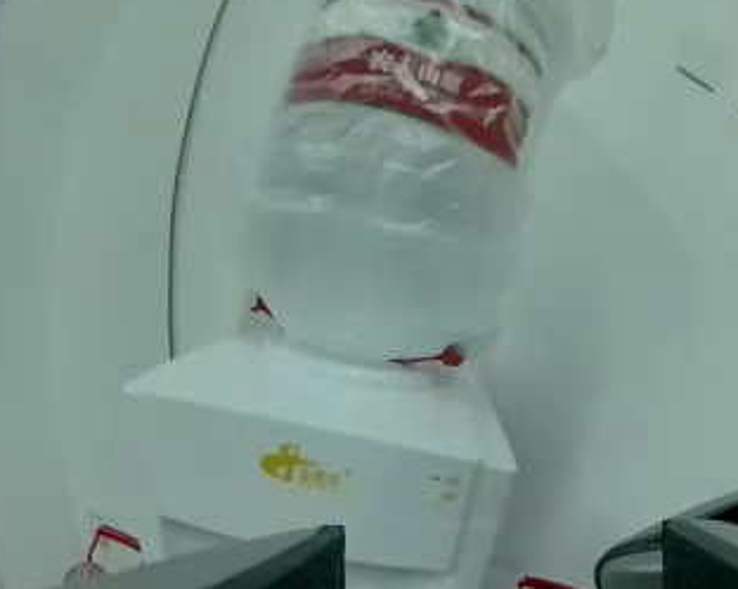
I want to know how far pixel (419, 445) is from the camera.
a) 0.06 meters
b) 0.11 meters
c) 0.22 meters
c
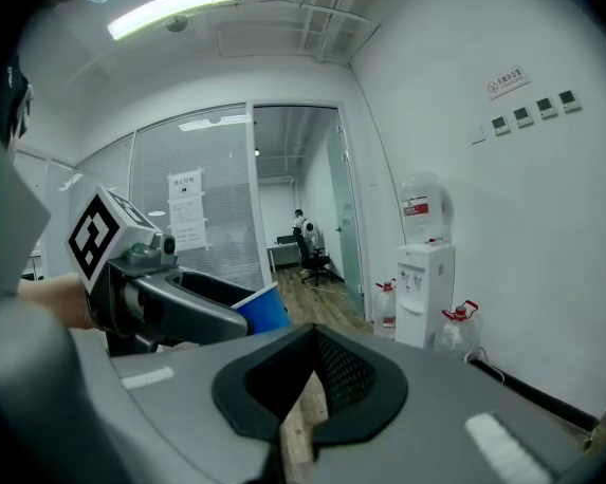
I want to know how far the dispenser at (423, 287) is from the camera.
a) 0.81 meters
b) 1.59 meters
a
